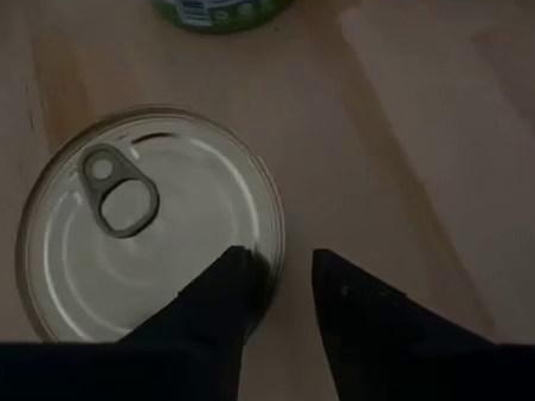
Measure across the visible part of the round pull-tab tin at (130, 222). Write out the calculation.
Real span ≈ 8.6 cm
Opposite edges: (16, 261), (270, 175)
Span in the image = √((270 - 16)² + (261 - 175)²) = 268 px
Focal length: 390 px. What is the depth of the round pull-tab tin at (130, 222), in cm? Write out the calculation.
Depth = focal length · real span / span in the image = 390 · 8.6 / 268 = 12.5 cm
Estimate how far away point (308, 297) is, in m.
0.143
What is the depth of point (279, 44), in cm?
16.8
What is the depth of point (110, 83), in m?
0.177
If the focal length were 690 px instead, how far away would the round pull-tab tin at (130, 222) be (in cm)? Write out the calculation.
Depth = focal length · real span / span in the image = 690 · 8.6 / 268 = 22.1 cm
